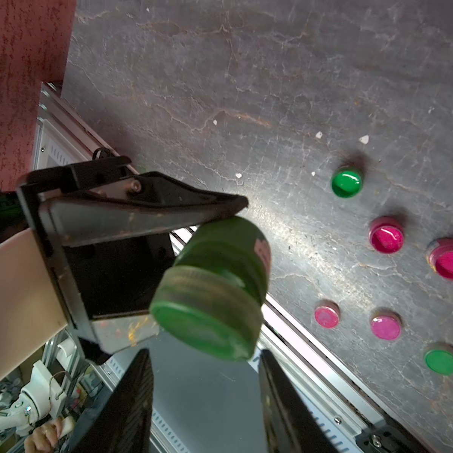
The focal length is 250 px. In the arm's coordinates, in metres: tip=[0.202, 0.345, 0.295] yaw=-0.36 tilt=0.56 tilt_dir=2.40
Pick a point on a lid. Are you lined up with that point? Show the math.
Lid: pixel (202, 313)
Spot straight below the gripper: (318, 211)
Offset right in the image: about 0.008 m, after correcting for the viewing angle (in raw pixels, the point is left of the landing spot)
Offset up in the image: about 0.035 m, after correcting for the viewing angle (in raw pixels, the point is below the landing spot)
Image right, in the arm's axes = (cos(yaw), sin(yaw)) = (cos(-0.36), sin(-0.36)) = (0.936, -0.352)
Image up, in the arm's axes = (-sin(yaw), cos(yaw)) = (0.352, 0.936)
Move = offset right * image right + offset up * image up = 0.008 * (0.936, -0.352) + 0.035 * (0.352, 0.936) = (0.020, 0.030) m
Goal = tip + move = (0.202, 0.345) + (0.020, 0.030) = (0.222, 0.375) m
Distance to move = sqrt(0.020^2 + 0.030^2) = 0.036 m
Lined up (within 0.02 m)? 0.036 >= 0.02, so no
